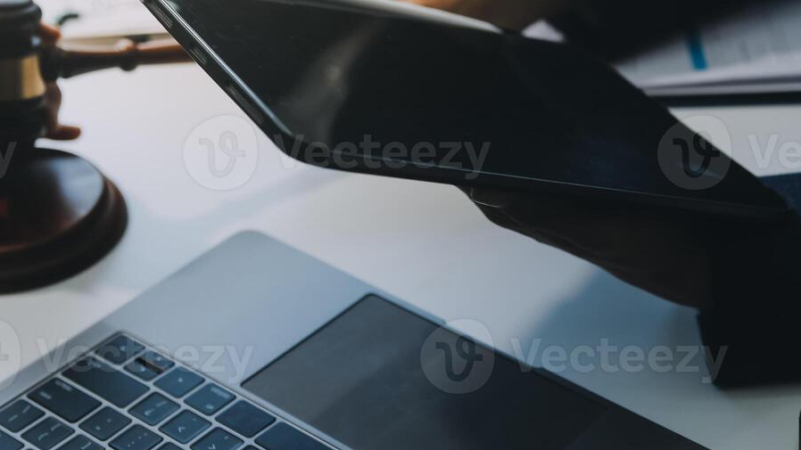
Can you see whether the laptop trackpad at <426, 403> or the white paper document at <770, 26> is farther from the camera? white paper document
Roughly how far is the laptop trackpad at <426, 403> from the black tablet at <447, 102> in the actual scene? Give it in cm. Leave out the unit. 12.0
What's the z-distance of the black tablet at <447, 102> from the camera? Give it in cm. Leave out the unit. 70.9
